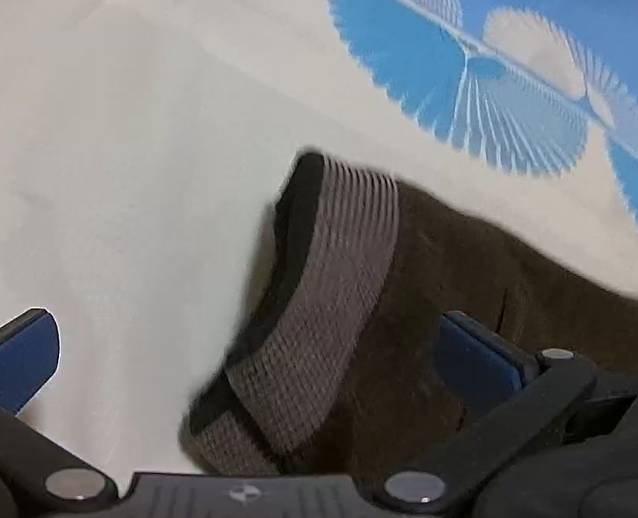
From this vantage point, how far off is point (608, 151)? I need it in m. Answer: Roughly 0.498 meters from the viewpoint.
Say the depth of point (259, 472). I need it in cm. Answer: It's roughly 20.2 centimeters from the lens.
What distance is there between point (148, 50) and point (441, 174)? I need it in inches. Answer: They're about 7.9 inches apart.
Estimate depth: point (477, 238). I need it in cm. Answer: 27.5 centimeters.
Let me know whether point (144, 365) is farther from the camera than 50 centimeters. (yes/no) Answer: No.
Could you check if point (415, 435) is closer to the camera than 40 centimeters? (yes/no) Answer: Yes.
